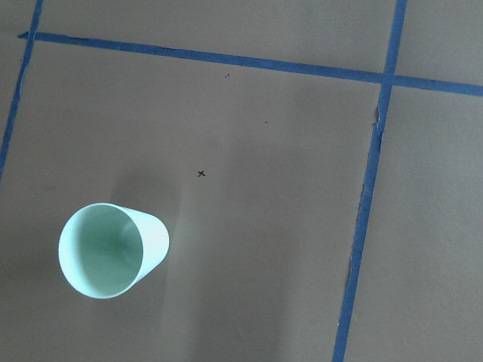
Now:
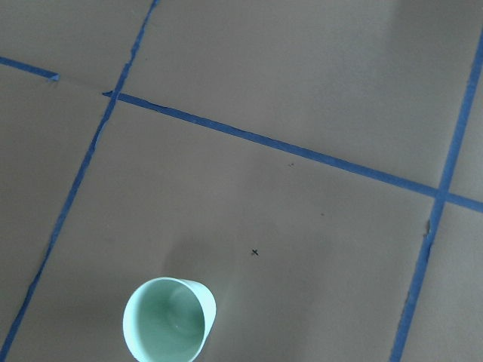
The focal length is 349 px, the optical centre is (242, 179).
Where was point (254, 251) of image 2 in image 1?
[200, 172]
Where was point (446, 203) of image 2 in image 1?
[393, 86]
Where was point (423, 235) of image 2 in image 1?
[373, 124]
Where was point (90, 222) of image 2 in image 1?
[27, 174]
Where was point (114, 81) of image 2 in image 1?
[28, 21]
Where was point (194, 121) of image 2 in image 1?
[118, 48]
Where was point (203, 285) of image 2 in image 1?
[153, 216]
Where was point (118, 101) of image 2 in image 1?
[35, 41]
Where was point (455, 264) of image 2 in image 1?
[409, 148]
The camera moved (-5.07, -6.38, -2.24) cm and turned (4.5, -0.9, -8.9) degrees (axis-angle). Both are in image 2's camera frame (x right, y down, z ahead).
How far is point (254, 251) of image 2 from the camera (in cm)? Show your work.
Same point in image 1: (200, 172)
Lens distortion: small
Without the rotation = (200, 172) rotated by (-4.5, 0.9, 8.9) degrees = (205, 193)
Disparity in y = 193 - 251 = -58 px
Pixels from centre = 193 - 179 = 14 px
Depth = (focal length · move down - pixels from centre · move ahead) / disparity = (349 · (-6.38) - 14 · (-2.24)) / (-58) = (-2226.62 - (-31.36)) / (-58) = -2195.26 / (-58) = 37.8 cm
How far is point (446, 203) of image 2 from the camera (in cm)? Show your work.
Same point in image 1: (393, 86)
Lens distortion: small
Without the rotation = (393, 86) rotated by (-4.5, 0.9, 8.9) degrees = (408, 139)
Disparity in y = 139 - 203 = -64 px
Pixels from centre = 139 - 179 = -40 px
Depth = (focal length · move down - pixels from centre · move ahead) / disparity = (349 · (-6.38) - (-40) · (-2.24)) / (-64) = (-2226.62 - 89.6) / (-64) = -2316.22 / (-64) = 36.2 cm
